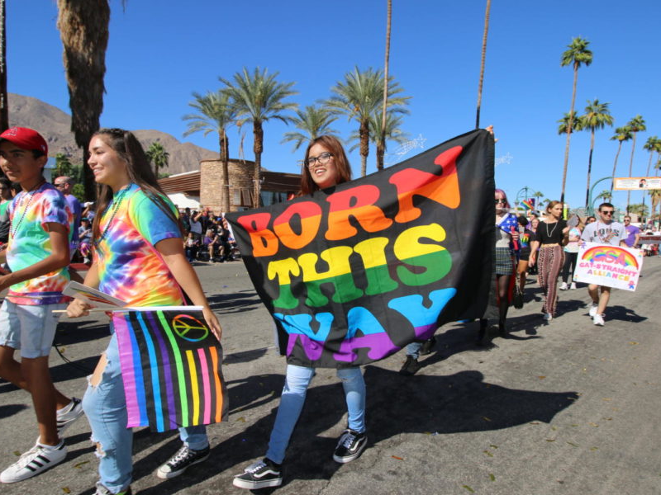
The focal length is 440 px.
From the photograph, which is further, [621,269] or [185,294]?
[621,269]

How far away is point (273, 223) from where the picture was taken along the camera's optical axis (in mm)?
2900

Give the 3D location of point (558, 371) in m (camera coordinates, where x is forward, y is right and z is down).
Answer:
(4.48, 2.31, 1.26)

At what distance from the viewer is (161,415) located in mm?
2187

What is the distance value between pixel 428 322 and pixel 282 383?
183cm

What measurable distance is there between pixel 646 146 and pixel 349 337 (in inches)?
3616

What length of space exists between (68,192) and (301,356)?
563 cm

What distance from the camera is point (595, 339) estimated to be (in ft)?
19.2

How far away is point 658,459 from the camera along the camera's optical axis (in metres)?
2.85

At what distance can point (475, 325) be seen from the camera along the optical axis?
21.0ft

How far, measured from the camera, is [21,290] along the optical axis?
2.48 meters

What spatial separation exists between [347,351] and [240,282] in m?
8.36

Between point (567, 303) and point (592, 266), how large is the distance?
5.87 feet

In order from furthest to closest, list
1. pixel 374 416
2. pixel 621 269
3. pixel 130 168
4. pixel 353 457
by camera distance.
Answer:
pixel 621 269, pixel 374 416, pixel 353 457, pixel 130 168

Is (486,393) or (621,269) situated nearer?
(486,393)

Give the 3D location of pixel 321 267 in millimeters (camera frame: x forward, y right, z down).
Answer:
(2790, -56, 129)

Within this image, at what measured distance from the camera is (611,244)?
23.8 ft

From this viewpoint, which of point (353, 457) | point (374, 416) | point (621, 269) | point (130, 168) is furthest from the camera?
point (621, 269)

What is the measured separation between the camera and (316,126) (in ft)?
93.9

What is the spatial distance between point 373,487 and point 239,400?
1.52m

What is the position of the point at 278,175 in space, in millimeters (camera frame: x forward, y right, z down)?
(41545, -5004, -6885)

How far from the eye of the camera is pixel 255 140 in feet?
91.2

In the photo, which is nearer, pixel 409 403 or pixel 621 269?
pixel 409 403
